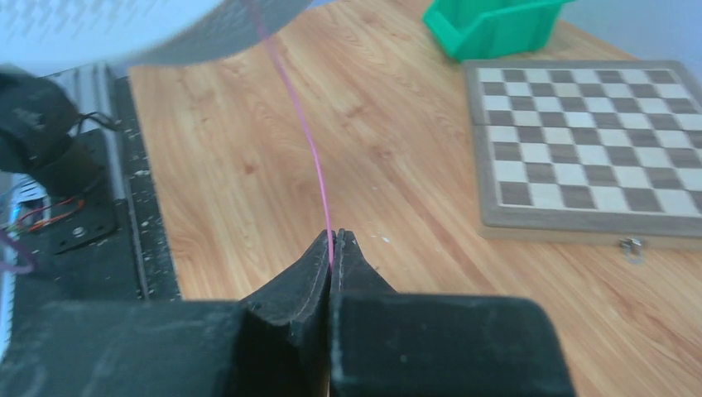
Between point [555, 284] and point [172, 102], the lens is nearest to point [555, 284].
Measured from the camera, point [456, 43] is 51.6 centimeters away.
The distance from the camera to point [570, 55] is 54.7 centimeters.
Straight-line distance, point [199, 246] to point [167, 209]: 7.3 centimeters.
The camera is separated from point [167, 209] by 42.4 centimeters.
Point [98, 202] has a depth from the camera of 42.7 centimeters.
In this image, the depth of point [199, 246] is roughly 39.1 centimeters.
